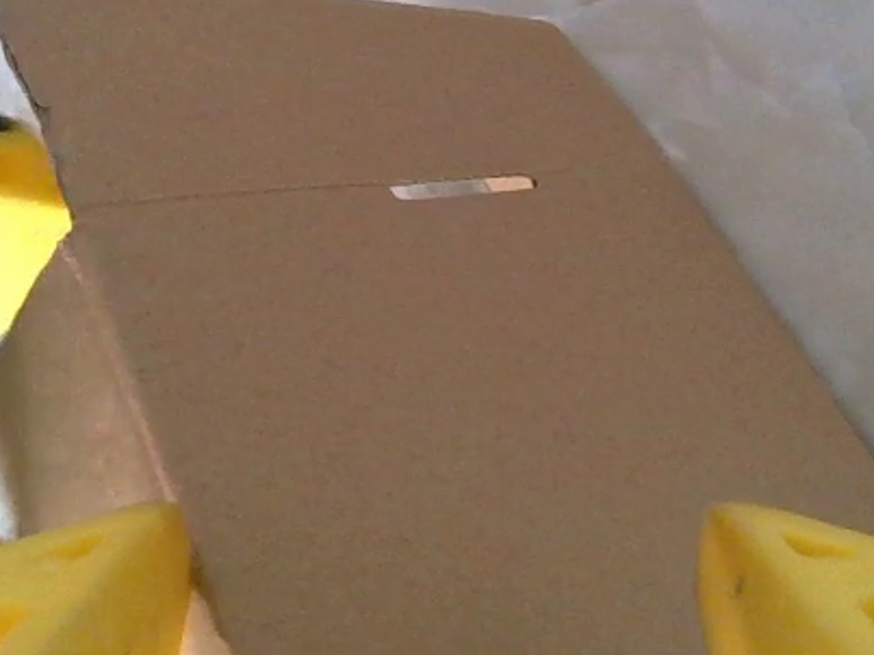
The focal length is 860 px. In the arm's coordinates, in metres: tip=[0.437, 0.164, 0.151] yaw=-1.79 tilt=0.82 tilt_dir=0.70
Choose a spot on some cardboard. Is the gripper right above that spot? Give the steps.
Cardboard: at (445, 426)
Going straight down, the gripper lands at: (703, 433)
Offset right in the image ≈ -0.017 m
Offset up in the image ≈ 0.007 m
Image right, in the arm's axes = (cos(yaw), sin(yaw)) = (cos(-1.79), sin(-1.79)) = (-0.217, -0.976)
Image up, in the arm's axes = (-sin(yaw), cos(yaw)) = (0.976, -0.217)
Move = offset right × image right + offset up × image up = -0.017 × (-0.217, -0.976) + 0.007 × (0.976, -0.217) = (0.011, 0.015) m
Goal = tip + move = (0.437, 0.164) + (0.011, 0.015) = (0.448, 0.179) m
Length of the move = √(0.011² + 0.015²) = 0.019 m
Lined up (within 0.02 m)? 0.019 < 0.02, so yes
